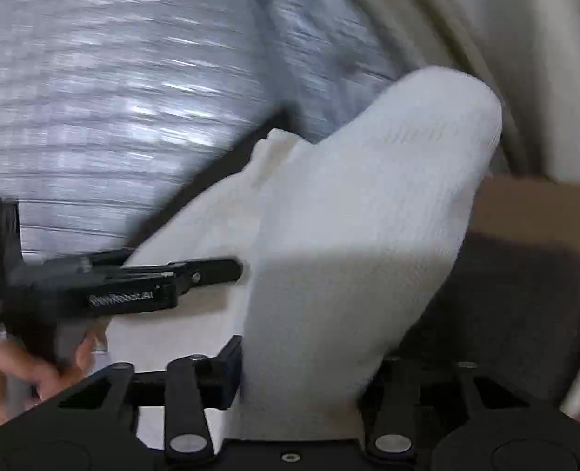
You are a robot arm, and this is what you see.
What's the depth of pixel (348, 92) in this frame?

84.4 cm

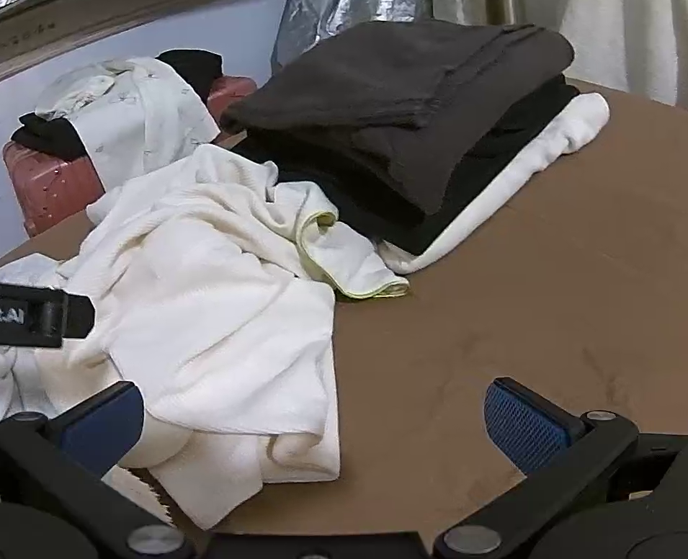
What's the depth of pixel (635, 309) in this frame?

38.7 cm

